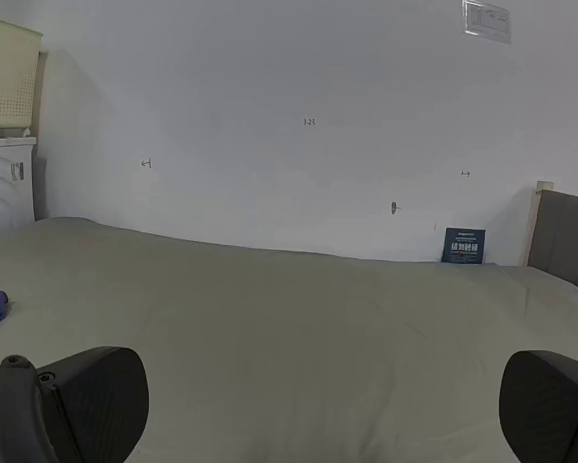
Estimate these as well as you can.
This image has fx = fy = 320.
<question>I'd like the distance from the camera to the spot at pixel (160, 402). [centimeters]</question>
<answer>I'd say 39.9 centimetres.</answer>
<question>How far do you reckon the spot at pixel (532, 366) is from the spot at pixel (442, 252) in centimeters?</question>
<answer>Around 118.2 centimetres.</answer>
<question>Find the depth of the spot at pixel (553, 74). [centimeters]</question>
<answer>It's roughly 88.7 centimetres from the lens.</answer>
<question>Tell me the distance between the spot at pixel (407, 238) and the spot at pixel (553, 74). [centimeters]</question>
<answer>It's about 95.4 centimetres.</answer>
